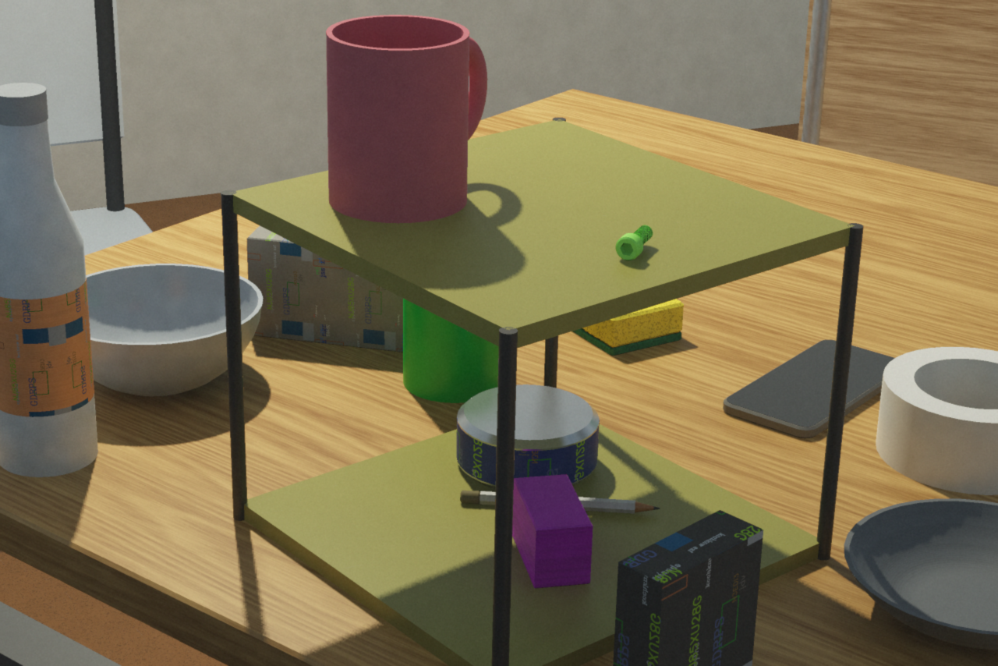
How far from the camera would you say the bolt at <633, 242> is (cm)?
94.0 cm
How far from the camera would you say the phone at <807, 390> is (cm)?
126.4 cm
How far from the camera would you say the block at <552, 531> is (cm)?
100.6 cm
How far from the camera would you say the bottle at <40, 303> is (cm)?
110.4 cm
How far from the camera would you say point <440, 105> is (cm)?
97.2 cm
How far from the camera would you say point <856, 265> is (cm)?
100.4 cm
